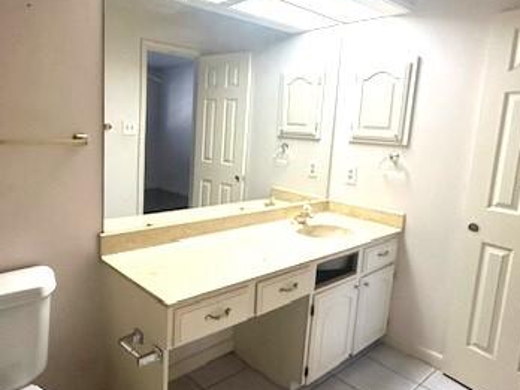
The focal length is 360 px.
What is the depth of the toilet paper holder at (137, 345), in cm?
135.4
